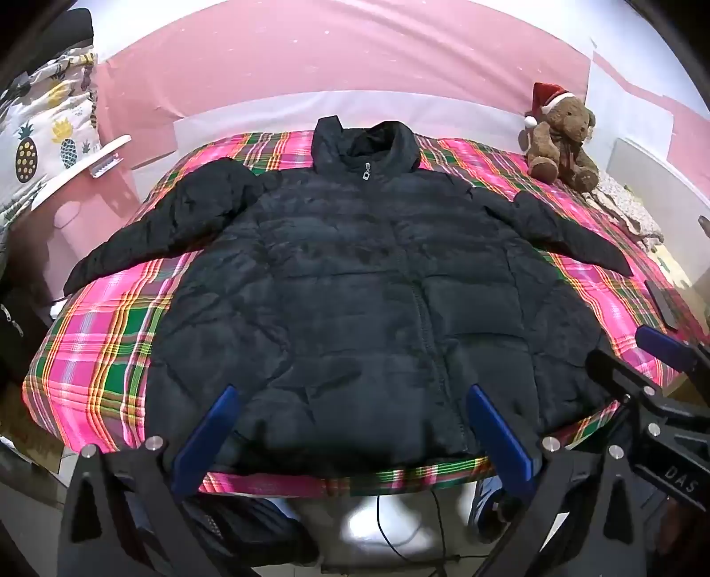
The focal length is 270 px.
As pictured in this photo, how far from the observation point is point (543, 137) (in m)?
0.654

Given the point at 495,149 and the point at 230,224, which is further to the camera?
the point at 495,149

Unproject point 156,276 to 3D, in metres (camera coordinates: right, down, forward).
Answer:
(-0.274, -0.040, 0.311)

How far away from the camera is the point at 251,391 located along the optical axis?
7.23 inches

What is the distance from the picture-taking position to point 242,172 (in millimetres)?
380

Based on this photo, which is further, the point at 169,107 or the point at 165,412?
the point at 169,107

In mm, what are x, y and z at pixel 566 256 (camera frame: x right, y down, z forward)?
(414, -94, 399)

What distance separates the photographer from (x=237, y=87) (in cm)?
66.6

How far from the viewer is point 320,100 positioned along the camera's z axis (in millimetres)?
748

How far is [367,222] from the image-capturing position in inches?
14.32

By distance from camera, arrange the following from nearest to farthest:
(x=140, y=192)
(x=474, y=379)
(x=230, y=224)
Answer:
(x=474, y=379), (x=230, y=224), (x=140, y=192)

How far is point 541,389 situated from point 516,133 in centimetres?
110.9

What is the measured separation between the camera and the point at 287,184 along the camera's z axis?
1.371ft

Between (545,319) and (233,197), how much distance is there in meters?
0.442

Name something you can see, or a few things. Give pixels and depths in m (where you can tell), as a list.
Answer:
- black puffer jacket (355,284): 0.267 m
- brown teddy bear (562,142)
- pink plaid table (111,337)

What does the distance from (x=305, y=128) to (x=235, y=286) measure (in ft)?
2.760

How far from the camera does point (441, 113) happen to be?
78.1 cm

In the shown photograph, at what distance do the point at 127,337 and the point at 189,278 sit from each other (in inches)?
4.38
